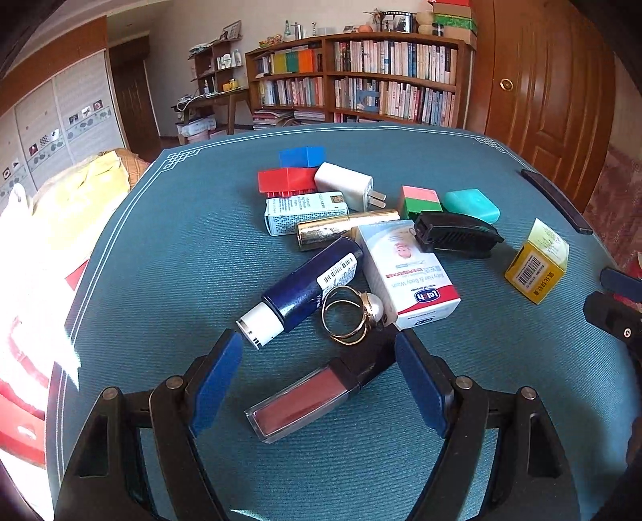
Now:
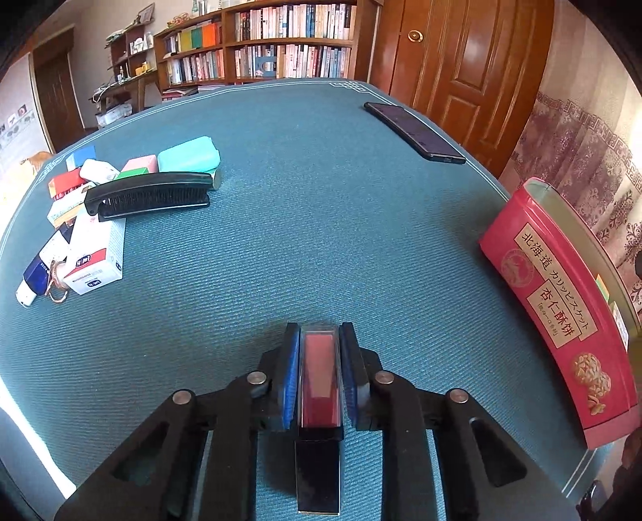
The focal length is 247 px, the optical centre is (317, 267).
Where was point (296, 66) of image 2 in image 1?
[398, 104]
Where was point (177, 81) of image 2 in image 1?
[270, 103]
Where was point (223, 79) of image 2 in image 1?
[322, 107]
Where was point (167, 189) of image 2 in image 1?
[484, 236]
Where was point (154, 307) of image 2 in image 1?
[495, 345]
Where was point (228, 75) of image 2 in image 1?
[328, 104]
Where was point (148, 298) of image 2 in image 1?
[486, 338]
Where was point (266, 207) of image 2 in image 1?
hidden
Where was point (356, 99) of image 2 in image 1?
[507, 161]
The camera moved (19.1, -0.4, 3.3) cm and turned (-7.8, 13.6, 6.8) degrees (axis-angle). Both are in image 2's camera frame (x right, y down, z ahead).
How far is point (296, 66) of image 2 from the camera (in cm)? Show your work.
In image 1: (398, 104)
Lens distortion: too large to triangulate
Depth ≈ 98.0 cm
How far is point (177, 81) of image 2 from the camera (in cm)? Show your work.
In image 1: (270, 103)
Lens distortion: too large to triangulate
Depth ≈ 125.9 cm
